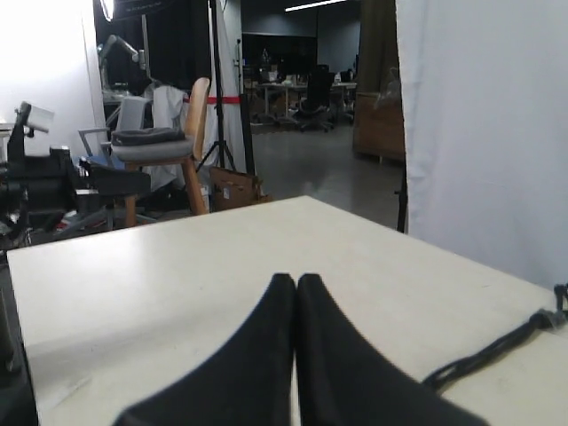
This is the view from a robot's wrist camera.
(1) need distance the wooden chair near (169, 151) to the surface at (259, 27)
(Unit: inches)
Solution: 155.9 inches
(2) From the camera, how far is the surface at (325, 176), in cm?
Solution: 422.7 centimeters
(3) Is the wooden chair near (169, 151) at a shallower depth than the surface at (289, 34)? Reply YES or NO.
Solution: YES
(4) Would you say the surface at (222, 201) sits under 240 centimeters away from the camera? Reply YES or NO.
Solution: NO
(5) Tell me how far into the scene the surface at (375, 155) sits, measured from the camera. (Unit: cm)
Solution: 491.9 centimeters
